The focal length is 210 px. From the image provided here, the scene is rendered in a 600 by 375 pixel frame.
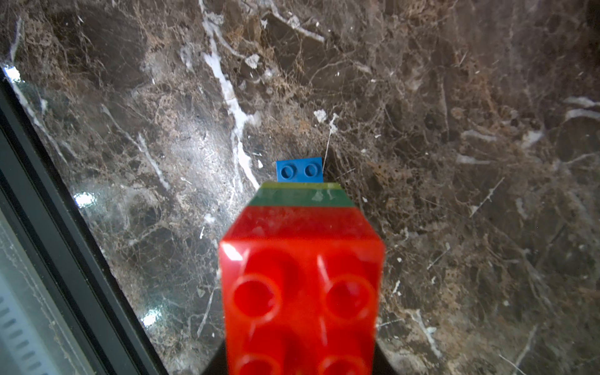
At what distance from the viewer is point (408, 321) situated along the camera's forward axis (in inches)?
6.62

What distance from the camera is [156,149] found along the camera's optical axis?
17.1 centimetres

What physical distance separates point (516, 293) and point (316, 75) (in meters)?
0.216

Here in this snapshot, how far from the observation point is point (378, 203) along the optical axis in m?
0.161

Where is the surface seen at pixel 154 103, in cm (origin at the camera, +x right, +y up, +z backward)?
(-11.6, 6.1, -16.7)

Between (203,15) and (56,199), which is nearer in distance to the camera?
(203,15)

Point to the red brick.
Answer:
(302, 275)

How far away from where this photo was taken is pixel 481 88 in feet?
0.482

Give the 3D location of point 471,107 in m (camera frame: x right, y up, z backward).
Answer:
(0.122, 0.053, -0.149)

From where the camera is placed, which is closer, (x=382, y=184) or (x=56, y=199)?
(x=382, y=184)

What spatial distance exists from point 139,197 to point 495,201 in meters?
0.279

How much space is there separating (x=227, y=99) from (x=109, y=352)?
0.239 m

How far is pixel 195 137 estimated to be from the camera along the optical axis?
0.548 ft

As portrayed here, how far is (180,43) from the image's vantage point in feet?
0.526

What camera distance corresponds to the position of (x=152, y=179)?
174 millimetres

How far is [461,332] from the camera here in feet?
0.543

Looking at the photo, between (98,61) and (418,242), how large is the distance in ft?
0.936
